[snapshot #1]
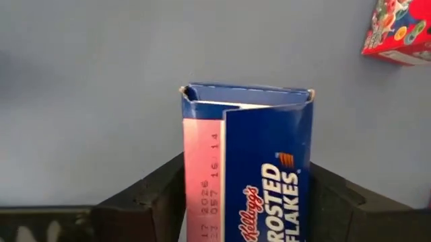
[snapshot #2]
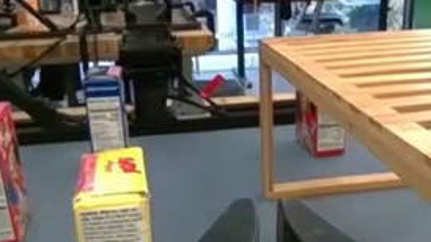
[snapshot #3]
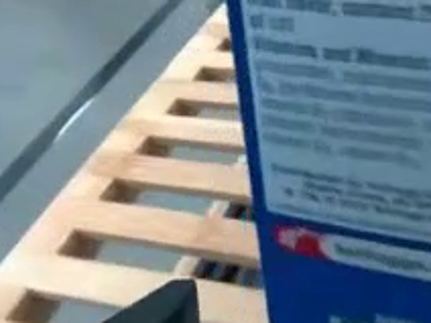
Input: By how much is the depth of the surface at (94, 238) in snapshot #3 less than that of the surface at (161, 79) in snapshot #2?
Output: 51.9 centimetres.
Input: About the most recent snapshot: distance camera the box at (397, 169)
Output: 10.6 centimetres.
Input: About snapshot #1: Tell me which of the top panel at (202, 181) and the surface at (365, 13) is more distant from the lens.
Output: The surface at (365, 13).
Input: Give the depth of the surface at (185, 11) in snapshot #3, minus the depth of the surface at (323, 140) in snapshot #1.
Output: 262.1 centimetres.
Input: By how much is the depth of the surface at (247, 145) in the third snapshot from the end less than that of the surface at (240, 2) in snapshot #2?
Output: 377.8 centimetres.
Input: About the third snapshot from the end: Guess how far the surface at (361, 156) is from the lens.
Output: 19.6 centimetres.
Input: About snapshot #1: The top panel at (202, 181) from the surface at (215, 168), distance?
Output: 0.6 centimetres.
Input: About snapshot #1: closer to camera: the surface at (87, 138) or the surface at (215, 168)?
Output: The surface at (215, 168).
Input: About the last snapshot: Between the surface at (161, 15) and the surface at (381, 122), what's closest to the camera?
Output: The surface at (381, 122).
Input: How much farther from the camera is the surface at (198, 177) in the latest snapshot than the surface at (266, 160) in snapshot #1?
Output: 17.1 centimetres.
